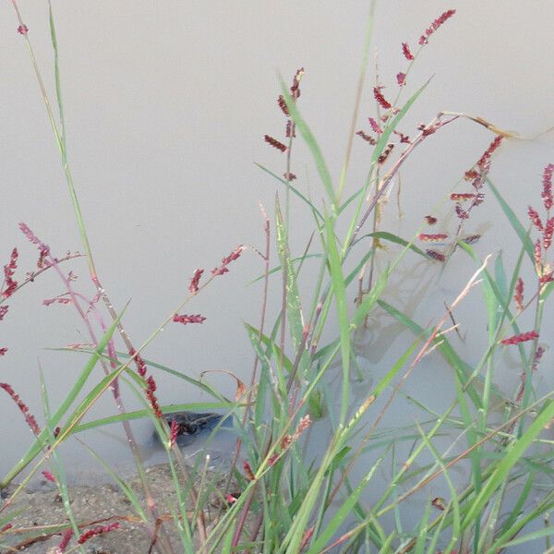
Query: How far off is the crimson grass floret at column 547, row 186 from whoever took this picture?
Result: Depth: 612 mm.
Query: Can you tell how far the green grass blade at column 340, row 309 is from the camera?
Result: Maybe 538 mm.
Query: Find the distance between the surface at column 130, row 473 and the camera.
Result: I'd say 764 mm.
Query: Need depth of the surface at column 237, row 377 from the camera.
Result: It's 801 mm away.
